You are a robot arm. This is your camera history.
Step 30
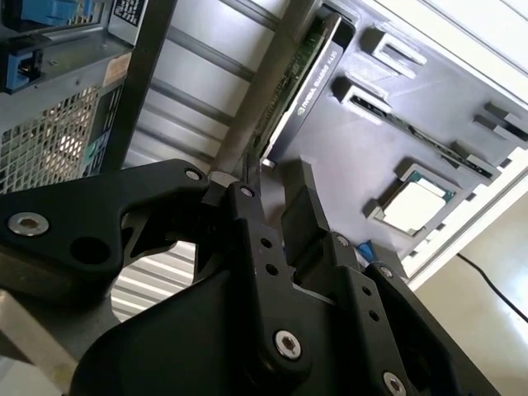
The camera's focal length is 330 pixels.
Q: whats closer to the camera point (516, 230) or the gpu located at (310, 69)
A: Point (516, 230) and the gpu located at (310, 69) differ in depth, and the closer of them is the gpu located at (310, 69).
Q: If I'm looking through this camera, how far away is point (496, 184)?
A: Point (496, 184) lies at roughly 29.2 centimeters from the camera.
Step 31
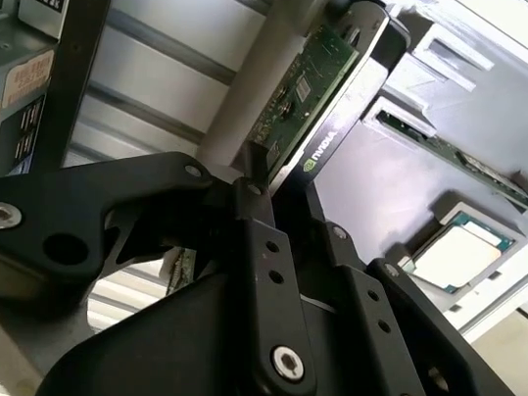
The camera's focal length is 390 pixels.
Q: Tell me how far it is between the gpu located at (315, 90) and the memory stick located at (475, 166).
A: The straight-line distance between the gpu located at (315, 90) and the memory stick located at (475, 166) is 12.3 centimeters.
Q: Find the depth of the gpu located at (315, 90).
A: The gpu located at (315, 90) is at a depth of 12.9 centimeters.
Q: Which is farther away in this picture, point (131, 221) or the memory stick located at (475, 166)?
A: Checking point (131, 221) against the memory stick located at (475, 166), the farther from the camera turns out to be the memory stick located at (475, 166).
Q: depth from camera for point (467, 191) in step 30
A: The range from the camera to point (467, 191) in step 30 is 28.9 centimeters.
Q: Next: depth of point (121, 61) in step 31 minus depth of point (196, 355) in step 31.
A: The depth of point (121, 61) in step 31 exceeds that of point (196, 355) in step 31 by 13.0 centimeters.
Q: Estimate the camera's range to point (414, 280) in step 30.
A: The estimated depth of point (414, 280) in step 30 from the camera is 35.6 centimeters.
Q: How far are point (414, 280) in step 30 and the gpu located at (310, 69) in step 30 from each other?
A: Straight-line distance, point (414, 280) in step 30 to the gpu located at (310, 69) in step 30: 28.3 centimeters.
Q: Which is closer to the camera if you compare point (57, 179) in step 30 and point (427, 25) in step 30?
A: Measured from the camera, the closer of point (57, 179) in step 30 and point (427, 25) in step 30 is point (57, 179) in step 30.
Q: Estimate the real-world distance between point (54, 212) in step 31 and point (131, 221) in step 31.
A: The Euclidean distance from point (54, 212) in step 31 to point (131, 221) in step 31 measures 2.3 centimeters.
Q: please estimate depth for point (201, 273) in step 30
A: The range from the camera to point (201, 273) in step 30 is 9.9 centimeters.
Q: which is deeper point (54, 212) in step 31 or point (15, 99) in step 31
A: Depth comparison of point (54, 212) in step 31 and point (15, 99) in step 31: the farther is point (15, 99) in step 31.
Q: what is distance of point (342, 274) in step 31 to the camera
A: Point (342, 274) in step 31 is at a depth of 9.9 centimeters.
